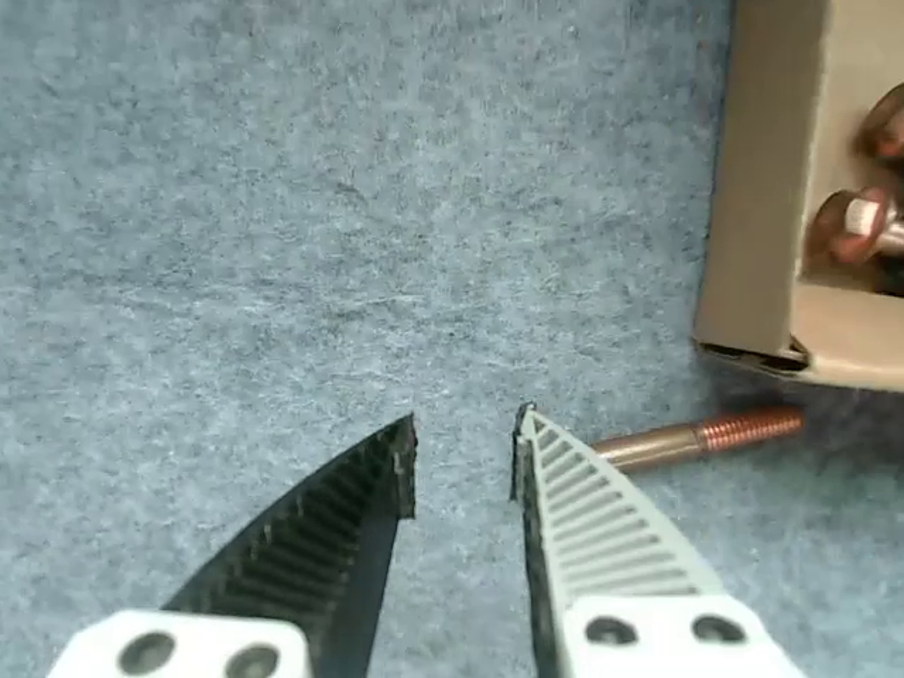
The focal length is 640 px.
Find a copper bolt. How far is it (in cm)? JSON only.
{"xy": [858, 225], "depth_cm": 15.2}
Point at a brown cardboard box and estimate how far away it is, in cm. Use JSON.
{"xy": [811, 64], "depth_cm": 12.1}
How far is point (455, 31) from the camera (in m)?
0.170
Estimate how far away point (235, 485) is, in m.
0.181
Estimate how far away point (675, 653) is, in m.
0.075
